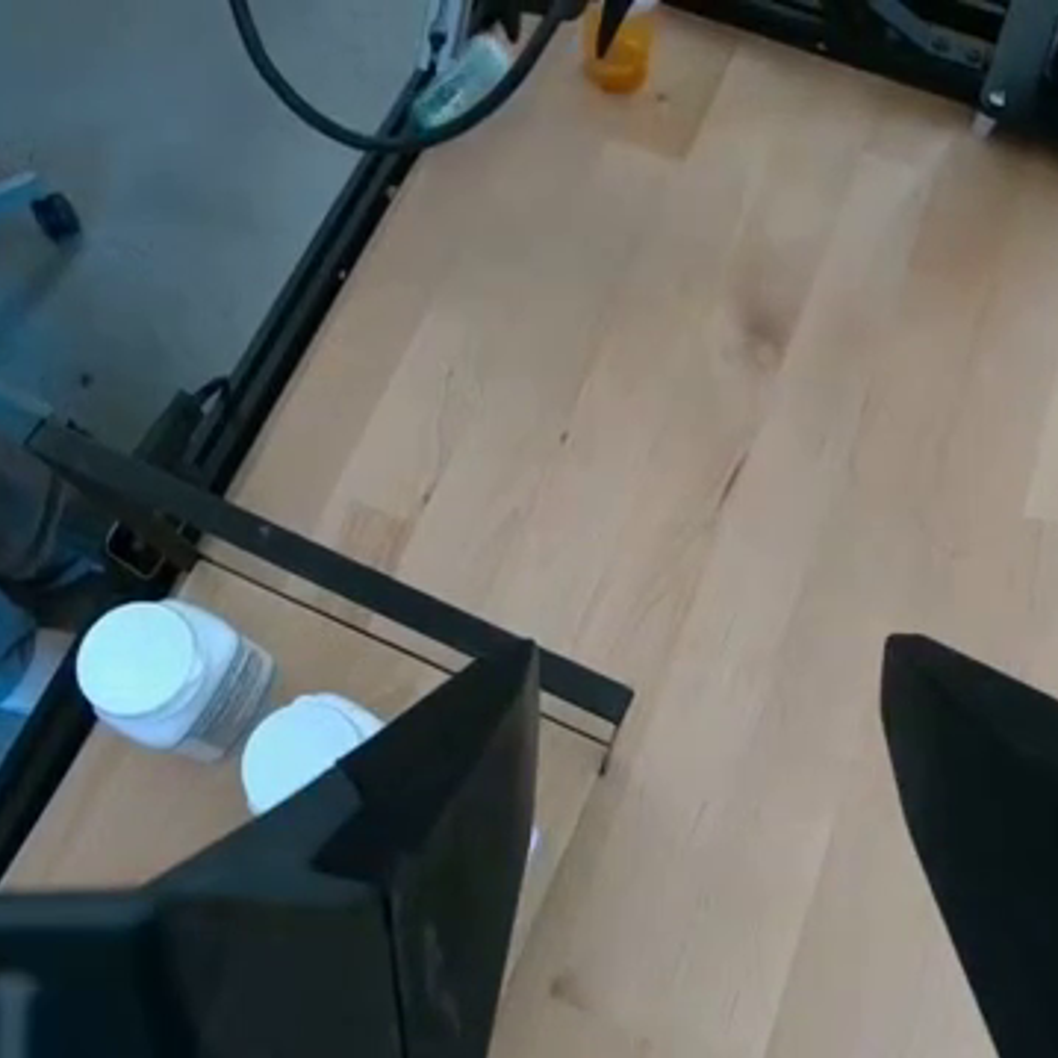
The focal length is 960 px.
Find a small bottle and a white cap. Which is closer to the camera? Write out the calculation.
Small bottle: at (620, 69), depth ~ 56.3 cm
White cap: at (137, 661), depth ~ 32.2 cm
Compare the depths: 32.2 < 56.3
Closer: white cap
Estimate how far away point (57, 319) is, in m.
1.413
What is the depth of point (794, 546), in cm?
48.3
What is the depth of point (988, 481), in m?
0.499
